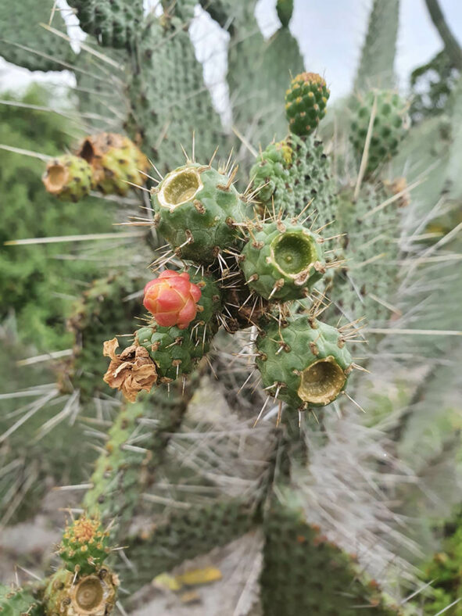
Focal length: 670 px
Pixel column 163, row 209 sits 10.8 in from the camera.
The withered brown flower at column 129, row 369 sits 10.9 in from the camera.
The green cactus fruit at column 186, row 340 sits 11.2 in from the camera.
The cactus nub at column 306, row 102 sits 15.5 in from the camera.
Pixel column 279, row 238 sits 10.7 in from the camera.
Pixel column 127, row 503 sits 18.1 in from the camera.
